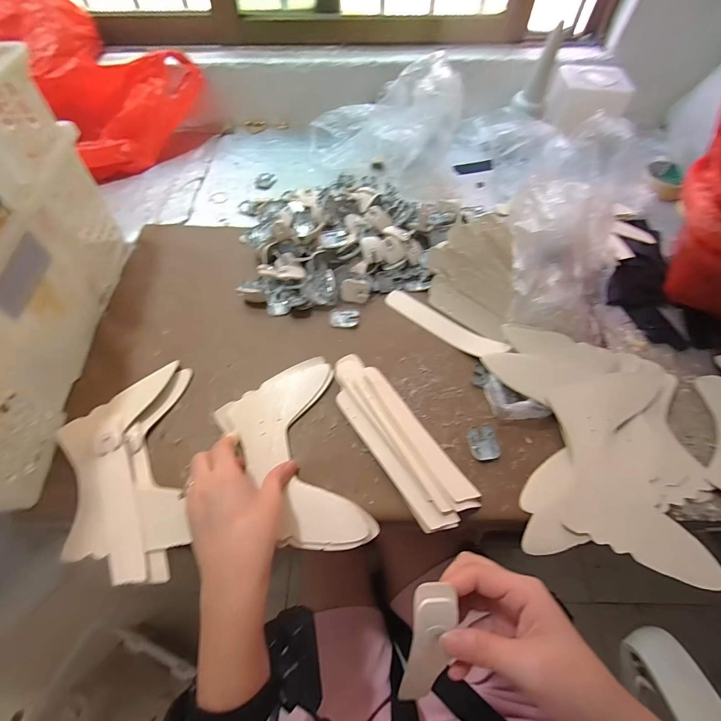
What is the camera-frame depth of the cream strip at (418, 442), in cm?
39.8
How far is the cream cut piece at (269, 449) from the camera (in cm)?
38.5
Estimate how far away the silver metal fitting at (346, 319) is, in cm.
49.3
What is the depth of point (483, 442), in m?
0.395
